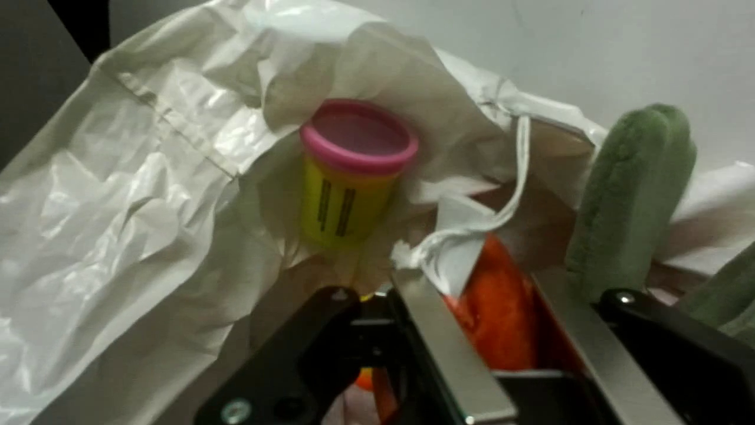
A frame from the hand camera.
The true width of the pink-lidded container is 4.1 centimeters.
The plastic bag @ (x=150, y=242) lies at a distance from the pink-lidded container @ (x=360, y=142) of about 8.8 centimeters.
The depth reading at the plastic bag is 16.1 centimeters.
